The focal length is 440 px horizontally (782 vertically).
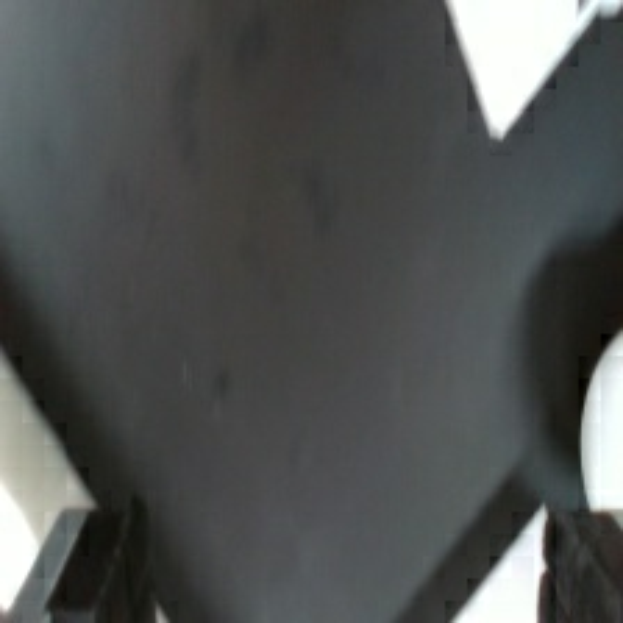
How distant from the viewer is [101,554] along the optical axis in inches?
2.81
